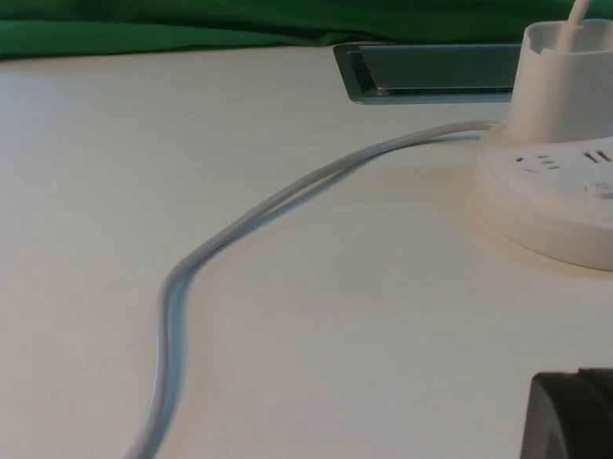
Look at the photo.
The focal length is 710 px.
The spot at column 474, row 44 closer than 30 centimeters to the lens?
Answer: no
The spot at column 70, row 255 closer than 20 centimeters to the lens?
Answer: no
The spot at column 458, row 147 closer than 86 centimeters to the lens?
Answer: yes
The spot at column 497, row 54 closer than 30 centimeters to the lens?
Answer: no
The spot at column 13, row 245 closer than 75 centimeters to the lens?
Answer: yes
